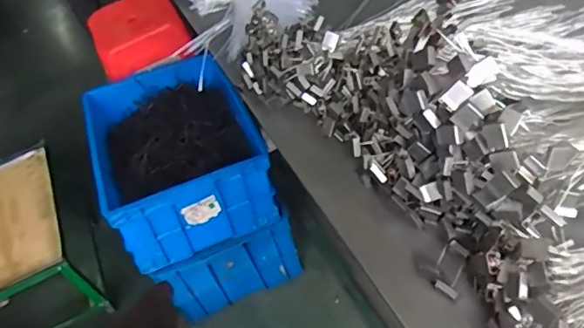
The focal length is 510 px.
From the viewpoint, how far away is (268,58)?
3.400 feet

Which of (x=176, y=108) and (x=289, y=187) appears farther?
(x=289, y=187)

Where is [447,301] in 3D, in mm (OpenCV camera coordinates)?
(221, 195, 720)

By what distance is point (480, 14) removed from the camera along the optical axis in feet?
3.521

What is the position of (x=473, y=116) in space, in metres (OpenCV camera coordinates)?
(0.234, -0.061, 0.652)

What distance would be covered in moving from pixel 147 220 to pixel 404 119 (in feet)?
2.400

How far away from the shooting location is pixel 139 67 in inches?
64.71

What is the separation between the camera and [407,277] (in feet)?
2.512

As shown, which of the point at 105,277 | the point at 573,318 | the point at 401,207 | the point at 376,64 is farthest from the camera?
the point at 105,277

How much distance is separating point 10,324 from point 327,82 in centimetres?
140.5

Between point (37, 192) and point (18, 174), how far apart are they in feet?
0.458

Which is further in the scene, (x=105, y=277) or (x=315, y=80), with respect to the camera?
(x=105, y=277)

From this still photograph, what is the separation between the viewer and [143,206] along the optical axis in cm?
119.2

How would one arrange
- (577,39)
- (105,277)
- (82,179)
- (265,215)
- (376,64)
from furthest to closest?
(105,277) → (82,179) → (265,215) → (577,39) → (376,64)

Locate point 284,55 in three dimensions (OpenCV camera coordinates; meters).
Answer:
(-0.015, -0.212, 0.991)

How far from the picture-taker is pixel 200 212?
1.285m

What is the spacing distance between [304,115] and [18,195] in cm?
111.4

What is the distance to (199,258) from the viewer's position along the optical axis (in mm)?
1407

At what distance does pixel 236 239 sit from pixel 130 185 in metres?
0.321

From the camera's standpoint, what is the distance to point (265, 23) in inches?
46.33

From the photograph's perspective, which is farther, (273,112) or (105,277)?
(105,277)

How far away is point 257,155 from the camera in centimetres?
125.6

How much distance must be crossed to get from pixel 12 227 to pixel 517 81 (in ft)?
5.022
